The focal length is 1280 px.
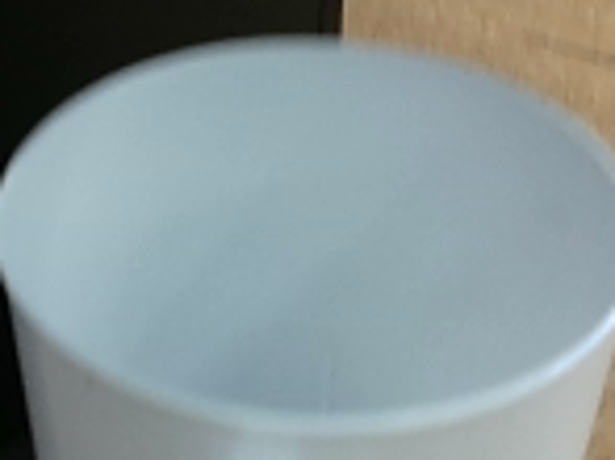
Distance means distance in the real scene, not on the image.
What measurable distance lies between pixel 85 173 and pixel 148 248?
0.064 ft

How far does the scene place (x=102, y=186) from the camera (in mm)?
169

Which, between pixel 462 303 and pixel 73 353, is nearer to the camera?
pixel 73 353

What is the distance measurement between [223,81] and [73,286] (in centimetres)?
3.5

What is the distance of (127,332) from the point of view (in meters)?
0.186

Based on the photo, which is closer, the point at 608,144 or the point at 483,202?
the point at 483,202

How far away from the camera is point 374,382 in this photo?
19.7cm

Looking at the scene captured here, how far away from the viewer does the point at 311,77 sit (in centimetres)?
17.6

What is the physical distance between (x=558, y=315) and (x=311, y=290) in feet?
0.136

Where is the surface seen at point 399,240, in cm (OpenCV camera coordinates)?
(1.3, 0.2, 18.4)

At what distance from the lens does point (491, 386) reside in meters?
0.181

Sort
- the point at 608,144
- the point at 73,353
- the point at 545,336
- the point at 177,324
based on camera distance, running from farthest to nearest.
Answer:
the point at 608,144, the point at 177,324, the point at 545,336, the point at 73,353

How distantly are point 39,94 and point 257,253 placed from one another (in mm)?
41

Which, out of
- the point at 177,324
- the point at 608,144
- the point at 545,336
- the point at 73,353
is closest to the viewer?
the point at 73,353

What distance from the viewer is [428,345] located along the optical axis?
0.189 metres

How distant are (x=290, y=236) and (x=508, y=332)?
34 millimetres

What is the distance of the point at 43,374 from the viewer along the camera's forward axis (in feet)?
0.436

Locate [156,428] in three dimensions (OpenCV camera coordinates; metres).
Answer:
(-0.015, 0.019, 0.123)

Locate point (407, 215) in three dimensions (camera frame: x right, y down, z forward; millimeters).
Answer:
(14, -2, 181)

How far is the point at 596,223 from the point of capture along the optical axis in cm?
15.4

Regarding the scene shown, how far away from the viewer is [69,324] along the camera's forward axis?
171 mm

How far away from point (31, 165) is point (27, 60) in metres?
0.039
